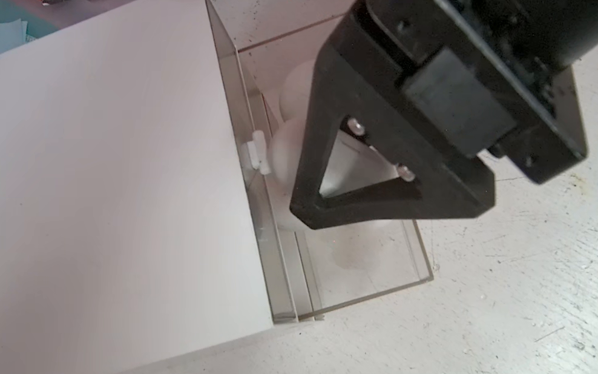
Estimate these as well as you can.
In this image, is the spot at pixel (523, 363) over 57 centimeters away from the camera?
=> No
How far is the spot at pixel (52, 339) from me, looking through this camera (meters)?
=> 0.169 meters
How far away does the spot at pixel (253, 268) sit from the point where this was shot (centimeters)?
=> 15.9 centimeters
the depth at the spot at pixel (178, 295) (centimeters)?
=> 16.3 centimeters
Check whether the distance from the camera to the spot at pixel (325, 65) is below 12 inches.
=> Yes
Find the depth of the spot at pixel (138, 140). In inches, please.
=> 7.3 inches
